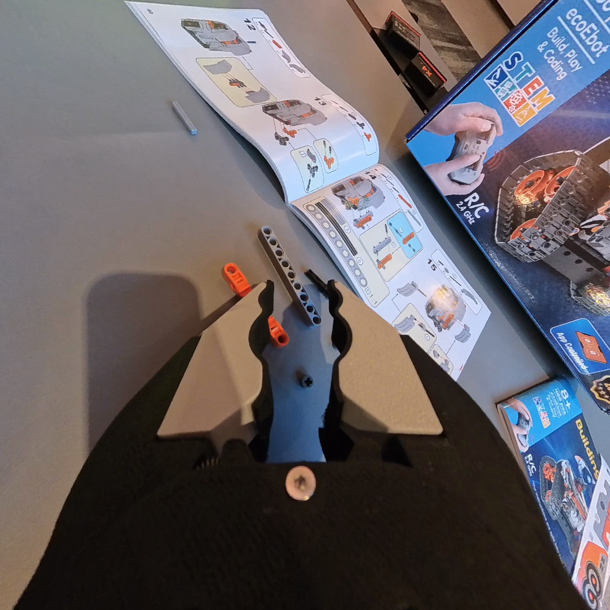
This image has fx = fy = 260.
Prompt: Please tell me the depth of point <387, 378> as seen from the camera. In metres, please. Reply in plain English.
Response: Point <387, 378> is at a depth of 0.08 m.

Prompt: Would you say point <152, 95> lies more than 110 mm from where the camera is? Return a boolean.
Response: True

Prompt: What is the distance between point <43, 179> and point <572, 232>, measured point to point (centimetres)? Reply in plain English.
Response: The segment joining point <43, 179> and point <572, 232> has a length of 35 cm.

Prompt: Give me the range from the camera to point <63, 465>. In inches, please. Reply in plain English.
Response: Seen from the camera, point <63, 465> lies at a depth of 4 in.

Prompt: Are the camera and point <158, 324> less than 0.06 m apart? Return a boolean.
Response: False

